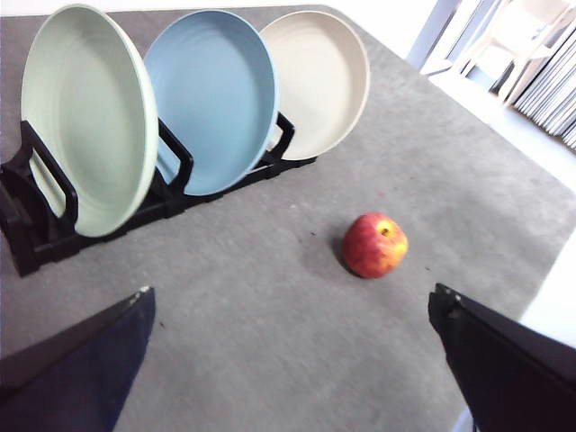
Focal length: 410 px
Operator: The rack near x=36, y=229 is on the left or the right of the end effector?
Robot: Left
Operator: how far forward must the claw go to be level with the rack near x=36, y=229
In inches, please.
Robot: About 9.4 inches
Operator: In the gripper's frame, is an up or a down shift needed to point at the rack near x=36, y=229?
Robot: Down
